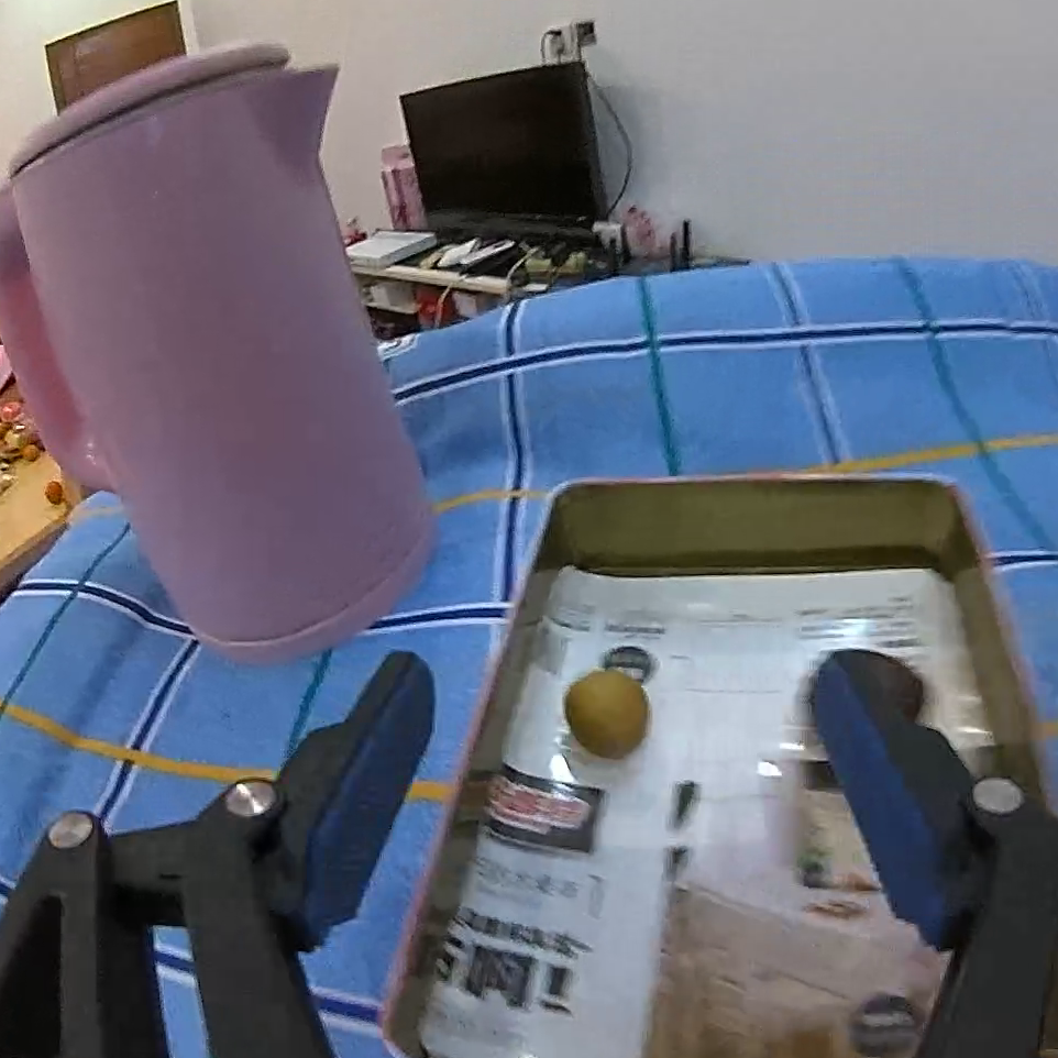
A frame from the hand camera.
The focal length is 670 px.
Which horizontal direction in the image must a gripper holding the tall pink jug go to deliver it to the small yellow-brown fruit at (x=607, y=713), right or left?
Answer: Right.
If this photo were flipped top-to-bottom, would the small yellow-brown fruit at (x=607, y=713) be to the left or right of the tall pink jug?
Answer: Right.
Suppose the lens faces north horizontally: is the shallow metal tray at (x=757, y=509) more to the west or east of the image centre?
Answer: East.
Suppose the shallow metal tray at (x=757, y=509) gets nudged to the right in the picture; would it end up more centred?
Answer: No.
